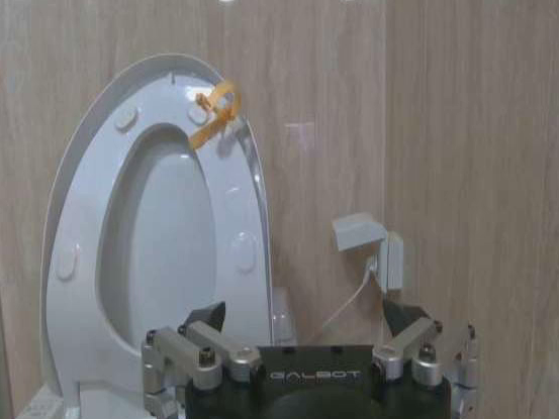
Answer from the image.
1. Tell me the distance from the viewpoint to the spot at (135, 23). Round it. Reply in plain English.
From where the picture was taken, the spot at (135, 23) is about 86 centimeters away.
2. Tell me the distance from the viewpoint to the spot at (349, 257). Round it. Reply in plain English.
From where the picture was taken, the spot at (349, 257) is about 92 centimeters away.
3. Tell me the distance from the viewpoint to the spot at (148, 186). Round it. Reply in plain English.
From where the picture was taken, the spot at (148, 186) is about 62 centimeters away.
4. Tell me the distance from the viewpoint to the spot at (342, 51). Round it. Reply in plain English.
From where the picture was taken, the spot at (342, 51) is about 87 centimeters away.
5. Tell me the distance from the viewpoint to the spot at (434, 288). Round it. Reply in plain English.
From where the picture was taken, the spot at (434, 288) is about 60 centimeters away.
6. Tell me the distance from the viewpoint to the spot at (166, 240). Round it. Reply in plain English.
From where the picture was taken, the spot at (166, 240) is about 62 centimeters away.
